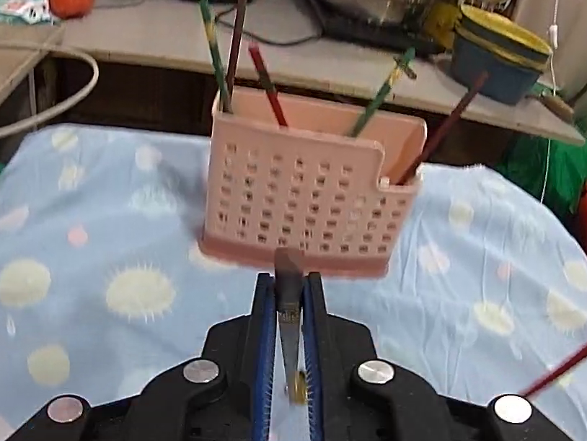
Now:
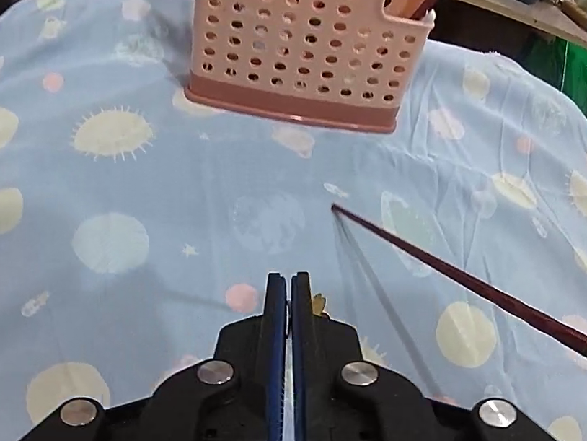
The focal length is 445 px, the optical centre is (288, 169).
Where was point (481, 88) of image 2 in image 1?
[465, 218]
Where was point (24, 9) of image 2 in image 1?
[40, 146]
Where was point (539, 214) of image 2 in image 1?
[516, 338]
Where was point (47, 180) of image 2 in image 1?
[87, 338]
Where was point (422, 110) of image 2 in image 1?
[411, 248]
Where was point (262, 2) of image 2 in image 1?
[269, 179]
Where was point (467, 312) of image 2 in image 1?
hidden
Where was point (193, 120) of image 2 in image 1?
[210, 277]
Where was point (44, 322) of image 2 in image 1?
out of view
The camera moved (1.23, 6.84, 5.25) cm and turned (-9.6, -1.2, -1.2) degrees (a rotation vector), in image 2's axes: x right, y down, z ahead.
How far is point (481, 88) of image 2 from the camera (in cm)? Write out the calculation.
In image 1: (465, 218)
Lens distortion: too large to triangulate
Depth ≈ 45.3 cm
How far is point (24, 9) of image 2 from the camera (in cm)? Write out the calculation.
In image 1: (40, 146)
Lens distortion: too large to triangulate
Depth ≈ 39.9 cm
